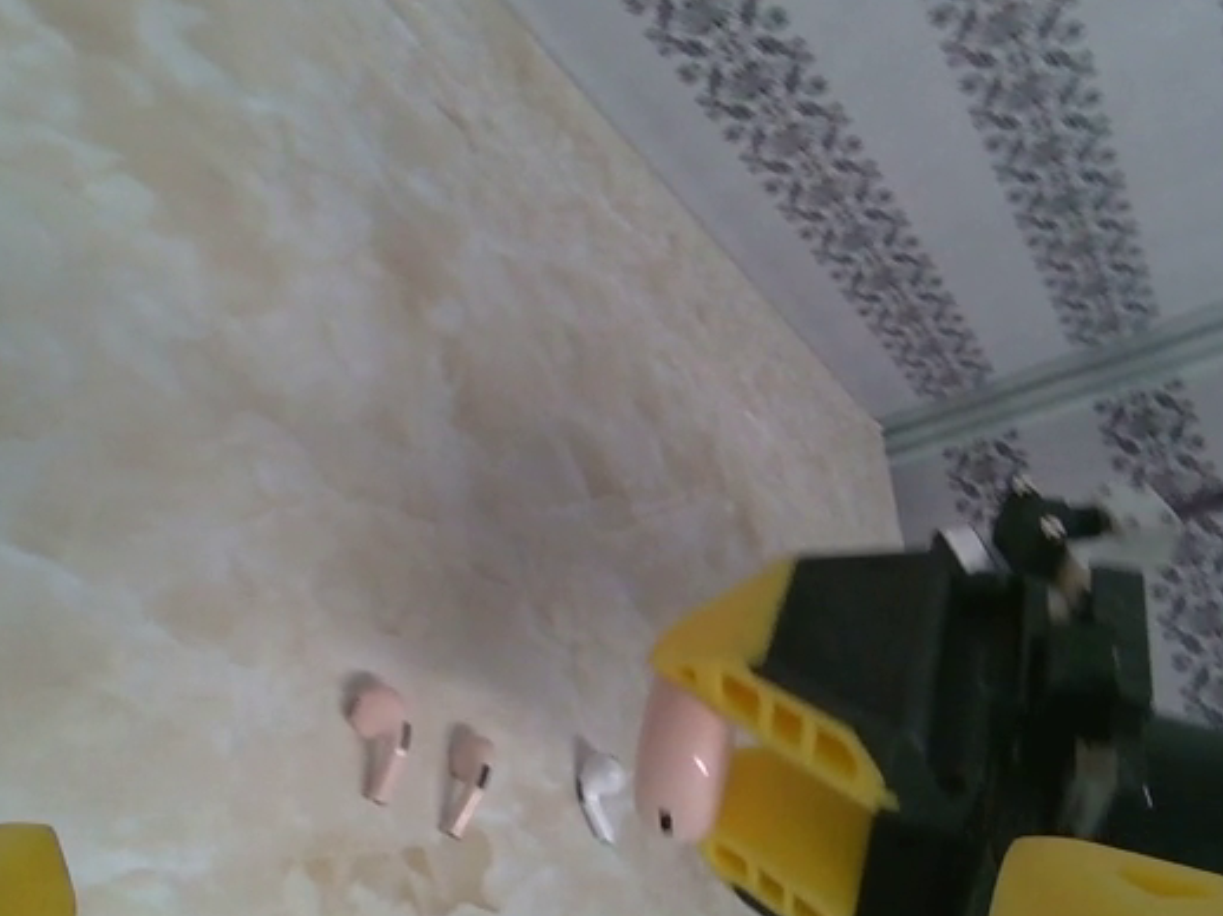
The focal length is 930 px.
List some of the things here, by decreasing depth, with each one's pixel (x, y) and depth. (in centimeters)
white earbud: [600, 775], 34.5 cm
pink earbud: [471, 756], 29.6 cm
pink earbud: [378, 716], 27.2 cm

